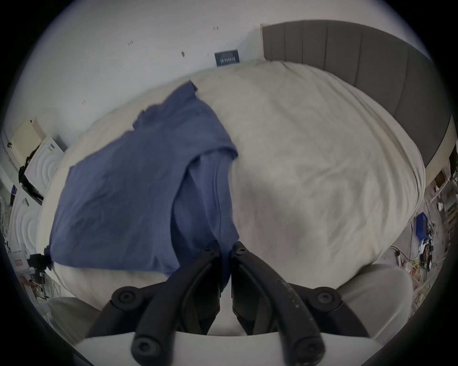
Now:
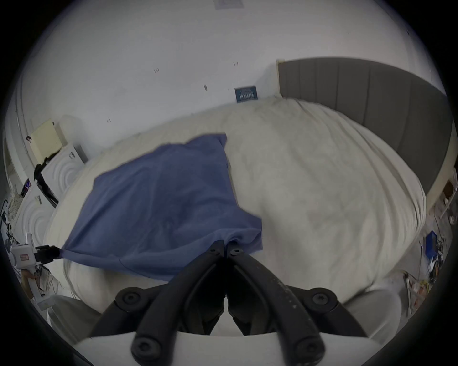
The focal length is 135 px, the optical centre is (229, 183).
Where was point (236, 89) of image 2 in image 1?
[216, 54]
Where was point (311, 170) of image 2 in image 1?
[297, 121]
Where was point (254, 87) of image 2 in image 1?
[236, 51]
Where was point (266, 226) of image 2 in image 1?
[241, 182]
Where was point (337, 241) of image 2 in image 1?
[335, 202]
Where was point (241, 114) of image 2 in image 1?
[220, 74]
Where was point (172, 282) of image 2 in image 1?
on the gripper
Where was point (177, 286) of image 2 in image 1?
on the gripper
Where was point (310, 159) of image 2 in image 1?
[295, 111]
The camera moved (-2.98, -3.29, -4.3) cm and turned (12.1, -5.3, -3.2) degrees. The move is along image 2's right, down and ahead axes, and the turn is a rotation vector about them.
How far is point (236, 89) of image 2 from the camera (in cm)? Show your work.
Match in image 1: (216, 54)
Lens distortion: too large to triangulate
Depth by eye ~ 92.7 cm
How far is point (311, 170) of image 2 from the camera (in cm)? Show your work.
Match in image 1: (297, 121)
Lens distortion: too large to triangulate
Depth by eye ~ 26.4 cm
